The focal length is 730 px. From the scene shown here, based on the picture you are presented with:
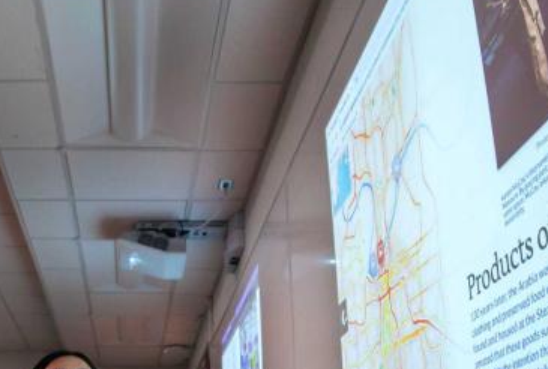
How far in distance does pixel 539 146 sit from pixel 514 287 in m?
0.21

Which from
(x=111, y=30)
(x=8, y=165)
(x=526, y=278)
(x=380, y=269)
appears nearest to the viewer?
(x=526, y=278)

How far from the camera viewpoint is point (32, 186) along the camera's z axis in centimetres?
370

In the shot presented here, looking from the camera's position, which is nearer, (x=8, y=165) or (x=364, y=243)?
(x=364, y=243)

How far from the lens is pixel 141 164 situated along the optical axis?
3.57 metres

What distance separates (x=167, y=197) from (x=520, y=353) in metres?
3.00

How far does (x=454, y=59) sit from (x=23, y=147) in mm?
2463

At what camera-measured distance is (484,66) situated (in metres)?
1.27

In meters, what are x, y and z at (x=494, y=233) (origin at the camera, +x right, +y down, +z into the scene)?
(0.33, 0.08, 1.19)

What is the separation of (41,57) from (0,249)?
7.60ft

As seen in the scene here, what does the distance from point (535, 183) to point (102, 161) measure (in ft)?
8.87

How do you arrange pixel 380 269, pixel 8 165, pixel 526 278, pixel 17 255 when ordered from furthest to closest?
pixel 17 255
pixel 8 165
pixel 380 269
pixel 526 278

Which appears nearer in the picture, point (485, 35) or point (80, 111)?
point (485, 35)

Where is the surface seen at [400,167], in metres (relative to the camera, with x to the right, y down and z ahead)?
(0.26, -0.03, 1.62)

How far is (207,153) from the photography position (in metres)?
3.55

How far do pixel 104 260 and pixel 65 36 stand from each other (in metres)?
2.27

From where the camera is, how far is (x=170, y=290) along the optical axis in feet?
17.5

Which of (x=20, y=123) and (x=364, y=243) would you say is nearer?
(x=364, y=243)

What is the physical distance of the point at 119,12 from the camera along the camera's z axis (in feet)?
8.63

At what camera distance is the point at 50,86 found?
297 centimetres

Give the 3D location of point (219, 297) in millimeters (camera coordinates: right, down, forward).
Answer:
(-383, 801, 5140)

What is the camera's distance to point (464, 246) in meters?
1.29

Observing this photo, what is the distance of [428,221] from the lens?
1448 mm
